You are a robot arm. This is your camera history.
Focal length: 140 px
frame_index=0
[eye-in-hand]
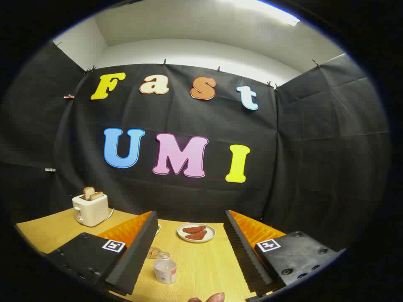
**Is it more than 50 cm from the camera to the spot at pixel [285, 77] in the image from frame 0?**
Yes

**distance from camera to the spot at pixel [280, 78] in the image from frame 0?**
117.8 cm

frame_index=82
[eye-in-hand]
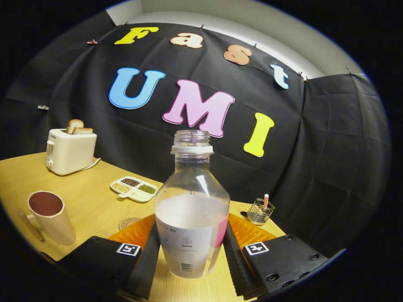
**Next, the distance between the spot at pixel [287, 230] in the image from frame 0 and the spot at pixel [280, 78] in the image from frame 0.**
168.6 cm

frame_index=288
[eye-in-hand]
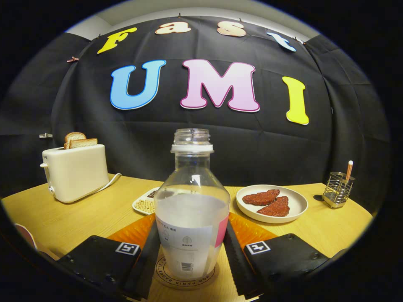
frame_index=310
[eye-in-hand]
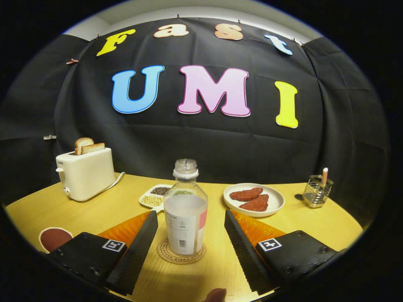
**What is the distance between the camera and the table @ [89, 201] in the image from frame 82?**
25.9 cm

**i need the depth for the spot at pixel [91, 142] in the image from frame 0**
77.0 cm

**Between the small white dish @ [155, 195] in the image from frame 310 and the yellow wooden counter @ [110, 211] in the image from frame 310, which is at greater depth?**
The small white dish

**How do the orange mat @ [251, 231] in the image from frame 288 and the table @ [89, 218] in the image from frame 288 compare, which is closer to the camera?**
The orange mat

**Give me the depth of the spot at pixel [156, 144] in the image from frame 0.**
83.9 cm

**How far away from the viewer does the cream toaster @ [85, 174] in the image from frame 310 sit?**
29.7 cm

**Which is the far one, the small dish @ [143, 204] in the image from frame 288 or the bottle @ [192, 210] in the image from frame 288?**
The small dish

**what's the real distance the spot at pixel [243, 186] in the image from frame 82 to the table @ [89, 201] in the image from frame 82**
76.0 cm

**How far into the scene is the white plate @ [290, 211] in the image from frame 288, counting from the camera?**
24.1 cm

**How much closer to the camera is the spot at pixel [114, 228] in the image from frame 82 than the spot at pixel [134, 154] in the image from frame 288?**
35.4 cm

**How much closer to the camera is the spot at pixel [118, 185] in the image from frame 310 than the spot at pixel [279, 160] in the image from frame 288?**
9.3 cm

